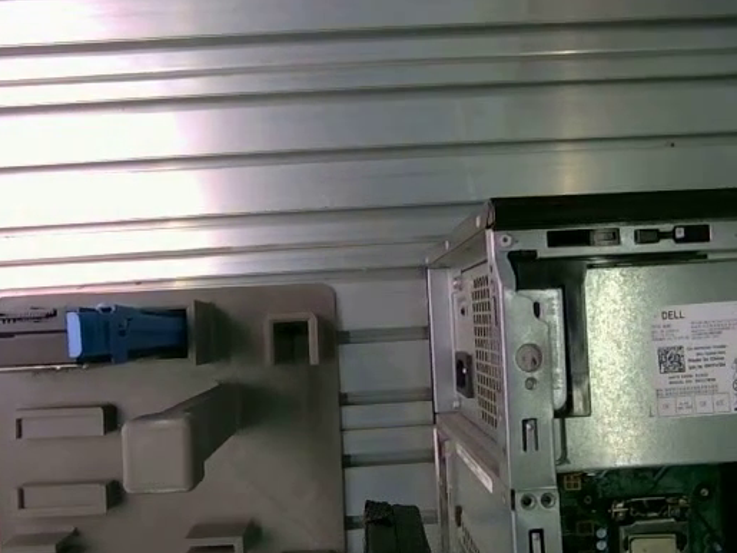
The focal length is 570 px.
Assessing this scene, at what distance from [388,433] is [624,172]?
0.234 meters

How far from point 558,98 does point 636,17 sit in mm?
78

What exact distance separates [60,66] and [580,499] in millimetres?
434

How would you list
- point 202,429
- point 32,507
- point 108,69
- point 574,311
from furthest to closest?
point 108,69 > point 32,507 > point 202,429 > point 574,311

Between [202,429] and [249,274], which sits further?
[249,274]

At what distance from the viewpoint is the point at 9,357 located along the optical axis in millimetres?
206

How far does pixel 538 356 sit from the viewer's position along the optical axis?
0.645 ft

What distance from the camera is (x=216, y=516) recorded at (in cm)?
34.7

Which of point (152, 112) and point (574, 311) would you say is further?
point (152, 112)

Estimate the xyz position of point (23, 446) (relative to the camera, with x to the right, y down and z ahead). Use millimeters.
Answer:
(-217, 107, 344)

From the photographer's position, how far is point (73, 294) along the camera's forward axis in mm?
361

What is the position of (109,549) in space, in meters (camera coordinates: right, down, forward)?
(-0.163, 0.171, 0.342)

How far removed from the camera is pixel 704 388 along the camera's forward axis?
0.696ft

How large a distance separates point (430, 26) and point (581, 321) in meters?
0.262

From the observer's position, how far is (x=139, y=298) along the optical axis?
360 millimetres

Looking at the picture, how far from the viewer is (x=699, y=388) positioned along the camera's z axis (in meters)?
0.212

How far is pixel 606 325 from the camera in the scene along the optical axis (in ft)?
0.695

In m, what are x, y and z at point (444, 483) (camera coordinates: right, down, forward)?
(0.045, 0.123, 0.332)

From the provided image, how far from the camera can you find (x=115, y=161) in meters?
0.371

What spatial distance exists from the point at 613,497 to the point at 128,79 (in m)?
0.411

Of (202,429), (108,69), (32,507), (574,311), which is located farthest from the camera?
(108,69)

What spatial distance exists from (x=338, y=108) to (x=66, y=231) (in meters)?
0.195

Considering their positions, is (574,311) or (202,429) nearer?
(574,311)
